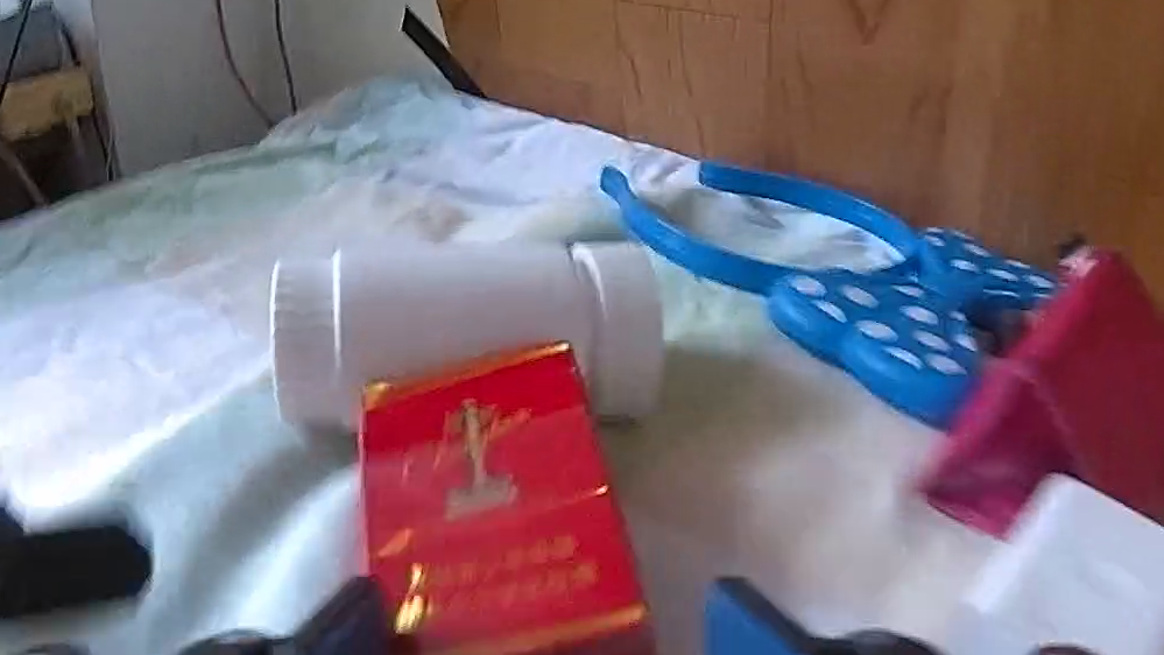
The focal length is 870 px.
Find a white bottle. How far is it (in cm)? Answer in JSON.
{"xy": [453, 339], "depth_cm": 21.1}
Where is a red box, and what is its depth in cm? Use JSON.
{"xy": [501, 526], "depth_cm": 16.3}
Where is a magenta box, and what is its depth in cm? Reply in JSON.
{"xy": [1085, 396], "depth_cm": 19.1}
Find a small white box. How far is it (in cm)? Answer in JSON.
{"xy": [1085, 585], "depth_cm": 15.5}
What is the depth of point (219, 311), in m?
0.330
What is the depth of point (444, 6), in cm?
52.5
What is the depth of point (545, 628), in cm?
14.8
